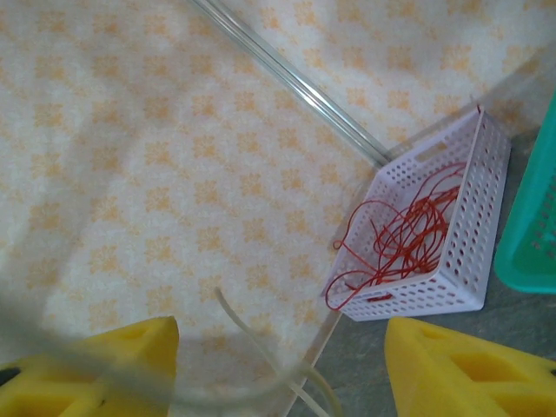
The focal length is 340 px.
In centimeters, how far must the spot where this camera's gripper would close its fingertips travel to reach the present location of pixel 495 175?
50.2

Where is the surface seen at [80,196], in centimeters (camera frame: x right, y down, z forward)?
(-36.1, -1.6, 60.5)

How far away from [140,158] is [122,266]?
20.5 centimetres

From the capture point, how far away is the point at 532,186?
11.67 inches

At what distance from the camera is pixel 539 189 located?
0.966 ft

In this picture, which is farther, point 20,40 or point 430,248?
point 20,40

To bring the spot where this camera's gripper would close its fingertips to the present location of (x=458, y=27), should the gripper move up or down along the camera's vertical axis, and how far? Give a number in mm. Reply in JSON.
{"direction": "up", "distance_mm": 303}

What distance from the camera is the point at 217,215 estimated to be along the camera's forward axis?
68.1 cm

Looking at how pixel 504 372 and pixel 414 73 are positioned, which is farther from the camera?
pixel 414 73

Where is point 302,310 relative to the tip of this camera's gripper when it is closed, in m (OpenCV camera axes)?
(0.044, 0.182, 0.608)

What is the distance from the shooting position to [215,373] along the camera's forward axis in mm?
625

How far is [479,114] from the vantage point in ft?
1.706

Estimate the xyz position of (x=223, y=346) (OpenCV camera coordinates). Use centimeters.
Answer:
(-10.9, 26.5, 63.8)

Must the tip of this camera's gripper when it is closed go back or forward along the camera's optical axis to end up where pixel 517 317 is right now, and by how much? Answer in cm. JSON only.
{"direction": "forward", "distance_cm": 25.0}

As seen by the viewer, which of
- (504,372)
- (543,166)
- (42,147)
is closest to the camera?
(504,372)

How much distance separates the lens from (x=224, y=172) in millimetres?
701

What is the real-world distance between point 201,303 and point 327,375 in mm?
262

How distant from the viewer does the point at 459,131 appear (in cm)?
57.5

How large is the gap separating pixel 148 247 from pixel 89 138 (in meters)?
0.230

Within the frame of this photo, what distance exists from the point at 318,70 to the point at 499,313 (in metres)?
0.577

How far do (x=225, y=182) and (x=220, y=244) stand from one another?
12.7 cm

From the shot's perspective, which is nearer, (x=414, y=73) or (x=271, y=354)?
(x=414, y=73)

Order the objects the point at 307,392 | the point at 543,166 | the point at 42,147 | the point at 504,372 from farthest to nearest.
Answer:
the point at 42,147
the point at 307,392
the point at 543,166
the point at 504,372

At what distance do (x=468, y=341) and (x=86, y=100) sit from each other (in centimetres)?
73.5

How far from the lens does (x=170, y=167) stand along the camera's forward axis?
2.190ft

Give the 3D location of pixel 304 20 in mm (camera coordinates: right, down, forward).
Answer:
(45, -360, 656)

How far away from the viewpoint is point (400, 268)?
1.858ft
